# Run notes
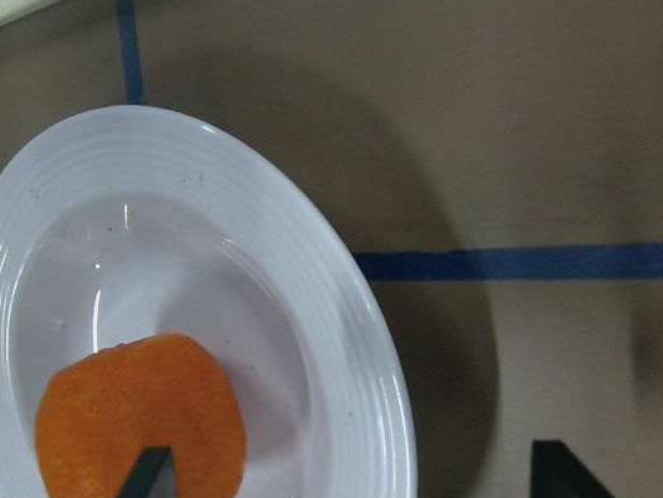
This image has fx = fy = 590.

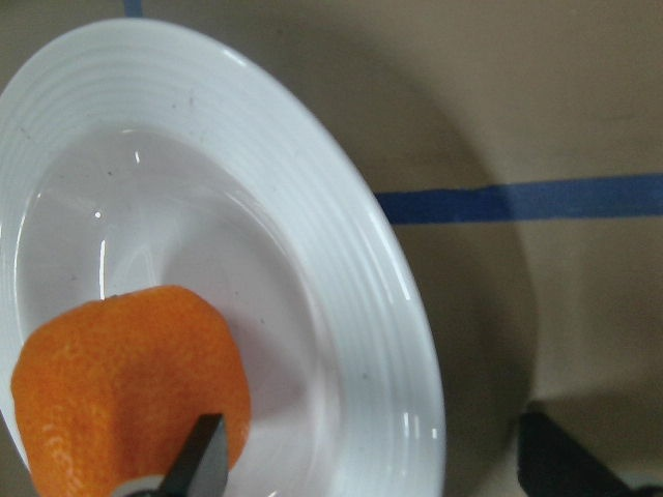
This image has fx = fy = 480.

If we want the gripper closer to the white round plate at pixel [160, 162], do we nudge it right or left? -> Left
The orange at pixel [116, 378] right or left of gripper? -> Left
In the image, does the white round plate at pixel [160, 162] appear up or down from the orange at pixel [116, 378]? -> Up
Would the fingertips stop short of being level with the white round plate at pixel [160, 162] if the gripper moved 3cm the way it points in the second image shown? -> No
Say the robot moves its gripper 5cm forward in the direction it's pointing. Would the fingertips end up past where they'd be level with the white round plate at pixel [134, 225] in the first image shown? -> No
